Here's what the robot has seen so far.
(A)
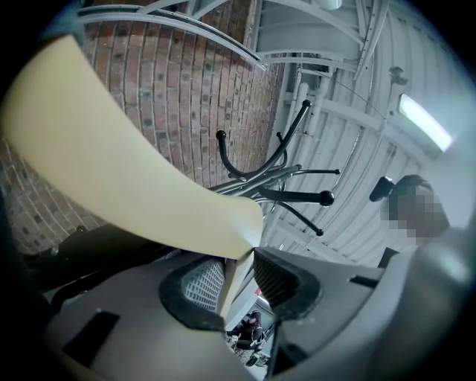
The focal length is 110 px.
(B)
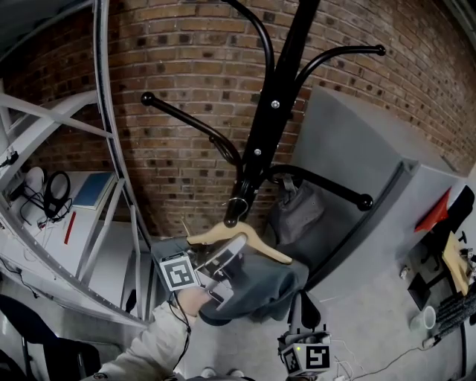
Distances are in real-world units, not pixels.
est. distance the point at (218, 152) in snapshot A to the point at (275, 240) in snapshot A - 229.6cm
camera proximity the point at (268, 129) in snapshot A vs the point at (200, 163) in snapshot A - the point at (200, 163) in snapshot A
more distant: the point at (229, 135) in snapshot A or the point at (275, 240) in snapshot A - the point at (275, 240) in snapshot A
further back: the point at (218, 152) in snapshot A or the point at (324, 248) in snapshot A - the point at (324, 248) in snapshot A
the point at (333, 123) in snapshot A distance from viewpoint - 96.4cm
